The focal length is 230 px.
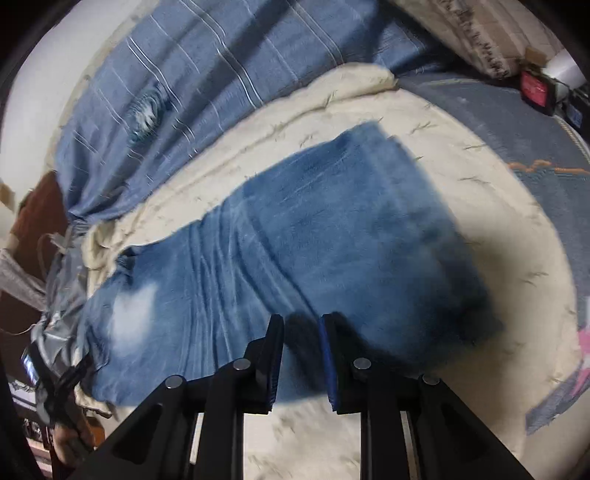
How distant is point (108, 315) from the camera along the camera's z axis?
25.7 centimetres

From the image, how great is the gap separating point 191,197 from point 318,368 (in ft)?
0.966

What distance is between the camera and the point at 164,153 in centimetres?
37.7

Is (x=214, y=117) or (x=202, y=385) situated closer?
(x=202, y=385)

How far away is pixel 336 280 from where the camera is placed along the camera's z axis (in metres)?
0.132

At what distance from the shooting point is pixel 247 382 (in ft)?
0.233

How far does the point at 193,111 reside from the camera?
0.324 metres

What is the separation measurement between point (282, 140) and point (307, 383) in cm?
23.6

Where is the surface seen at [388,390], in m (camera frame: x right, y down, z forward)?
(0.028, 0.042, 0.061)

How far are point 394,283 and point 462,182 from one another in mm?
92

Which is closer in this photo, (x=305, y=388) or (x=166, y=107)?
(x=305, y=388)

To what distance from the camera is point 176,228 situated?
11.32 inches

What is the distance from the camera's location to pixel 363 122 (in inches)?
7.48

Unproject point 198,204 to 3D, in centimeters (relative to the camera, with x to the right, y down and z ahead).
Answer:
(-13.8, -7.6, 28.0)

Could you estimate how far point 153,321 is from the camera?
0.663 ft

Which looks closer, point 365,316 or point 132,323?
point 365,316

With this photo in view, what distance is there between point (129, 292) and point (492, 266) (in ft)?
1.251
